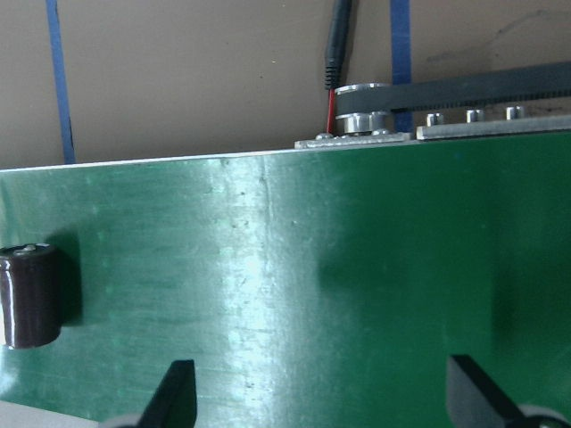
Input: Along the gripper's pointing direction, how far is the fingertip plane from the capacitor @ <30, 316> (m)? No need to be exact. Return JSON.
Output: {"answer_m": 0.07}
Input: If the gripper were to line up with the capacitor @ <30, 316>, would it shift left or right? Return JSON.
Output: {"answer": "left"}
